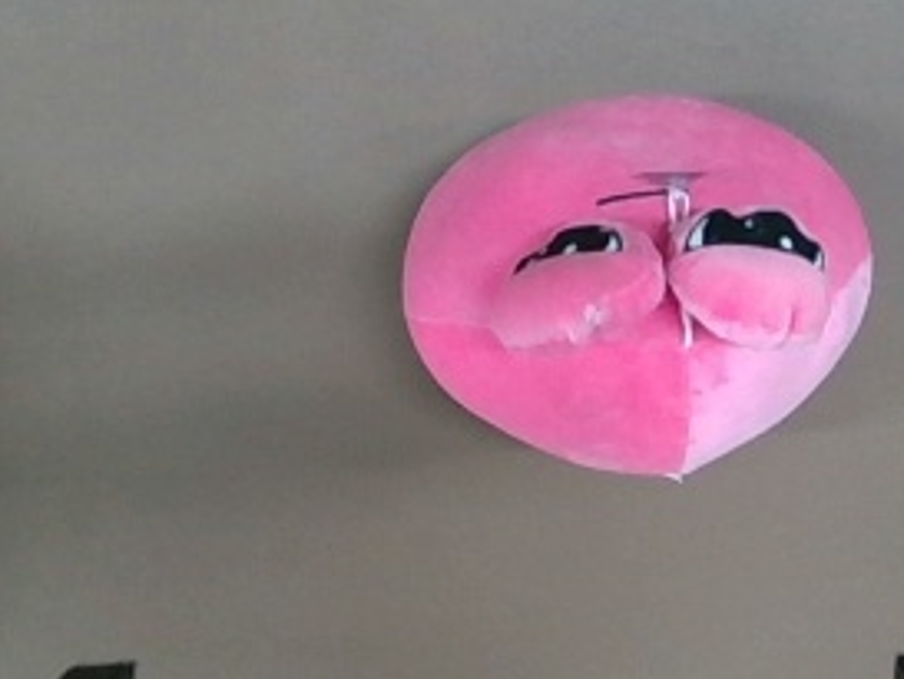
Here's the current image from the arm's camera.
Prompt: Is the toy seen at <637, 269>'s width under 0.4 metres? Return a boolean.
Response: true

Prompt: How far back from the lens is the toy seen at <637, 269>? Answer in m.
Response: 0.408 metres

